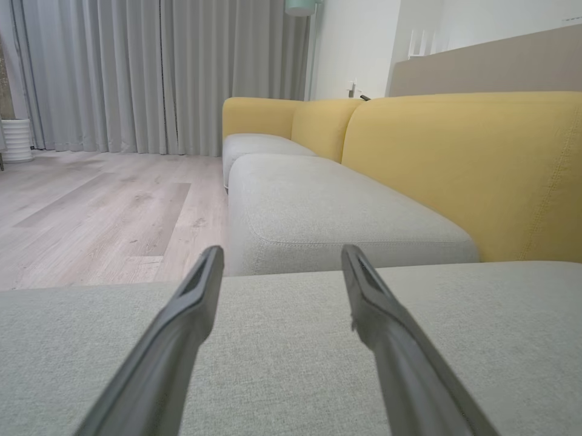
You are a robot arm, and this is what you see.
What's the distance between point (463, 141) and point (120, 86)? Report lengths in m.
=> approx. 3.381 m
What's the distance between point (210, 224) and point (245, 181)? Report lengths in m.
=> approx. 0.561 m
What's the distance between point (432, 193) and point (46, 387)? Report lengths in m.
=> approx. 0.976 m
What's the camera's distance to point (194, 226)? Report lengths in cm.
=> approx. 146.3 cm
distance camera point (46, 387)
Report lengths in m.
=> approx. 0.198 m
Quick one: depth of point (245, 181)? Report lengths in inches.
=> approx. 40.2 in
